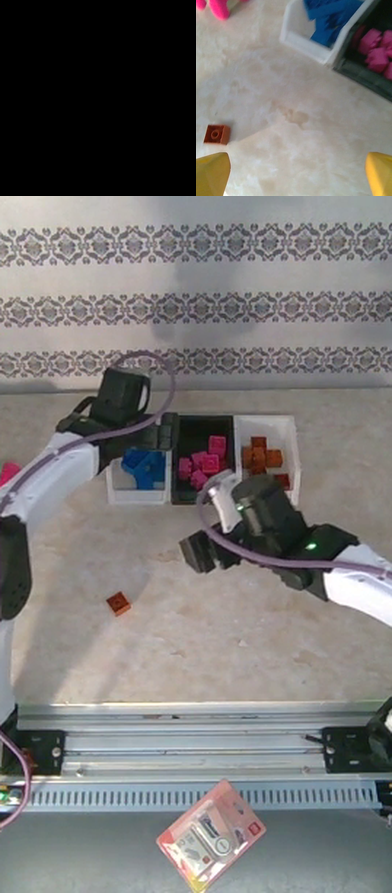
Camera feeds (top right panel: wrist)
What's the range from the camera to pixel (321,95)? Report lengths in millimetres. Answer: 288mm.
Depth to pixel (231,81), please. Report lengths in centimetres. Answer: 33.0cm.
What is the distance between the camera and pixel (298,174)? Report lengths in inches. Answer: 9.5in.
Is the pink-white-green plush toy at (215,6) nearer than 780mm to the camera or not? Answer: Yes.
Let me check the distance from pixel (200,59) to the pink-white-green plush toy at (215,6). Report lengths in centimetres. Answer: 13.0cm.
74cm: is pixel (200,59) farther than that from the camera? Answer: No.
